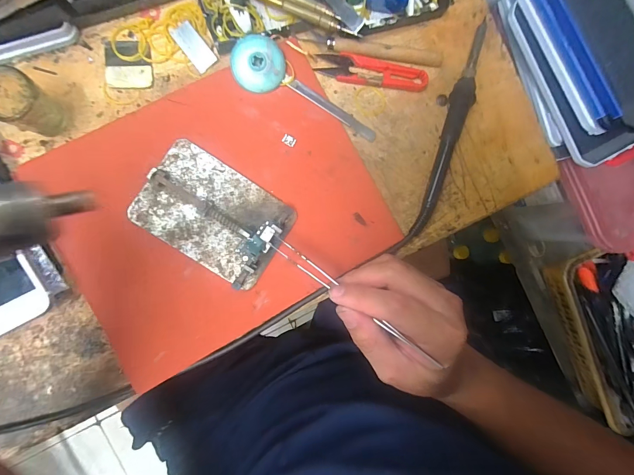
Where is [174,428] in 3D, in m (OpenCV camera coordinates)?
(-0.165, 0.221, 0.378)

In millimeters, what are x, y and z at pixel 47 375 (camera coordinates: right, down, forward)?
(-215, 110, 261)

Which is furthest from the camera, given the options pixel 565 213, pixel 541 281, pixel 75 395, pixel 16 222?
pixel 541 281

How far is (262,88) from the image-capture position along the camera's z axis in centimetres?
27.6

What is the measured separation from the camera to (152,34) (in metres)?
0.272

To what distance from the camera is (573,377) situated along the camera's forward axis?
1.660ft

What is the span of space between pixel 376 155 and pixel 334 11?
122 millimetres

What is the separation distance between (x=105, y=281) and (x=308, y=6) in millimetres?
276

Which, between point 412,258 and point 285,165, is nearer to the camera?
point 285,165

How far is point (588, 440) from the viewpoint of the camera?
27.1 centimetres

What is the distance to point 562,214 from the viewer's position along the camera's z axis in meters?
0.397

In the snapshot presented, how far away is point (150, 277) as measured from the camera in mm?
264

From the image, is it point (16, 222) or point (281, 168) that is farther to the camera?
point (281, 168)

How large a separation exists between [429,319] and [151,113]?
0.886 ft

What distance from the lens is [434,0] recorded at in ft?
0.983

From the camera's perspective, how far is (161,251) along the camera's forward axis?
0.874ft

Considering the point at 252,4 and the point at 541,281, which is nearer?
the point at 252,4

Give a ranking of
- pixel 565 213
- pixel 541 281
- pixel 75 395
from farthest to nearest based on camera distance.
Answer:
1. pixel 541 281
2. pixel 565 213
3. pixel 75 395

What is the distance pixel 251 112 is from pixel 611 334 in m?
0.536

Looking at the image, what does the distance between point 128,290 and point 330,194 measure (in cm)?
18.3

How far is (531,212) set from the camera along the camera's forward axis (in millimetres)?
442

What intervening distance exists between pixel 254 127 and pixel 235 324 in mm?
169

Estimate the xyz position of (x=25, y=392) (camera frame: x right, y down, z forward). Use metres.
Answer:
(-0.229, 0.122, 0.257)
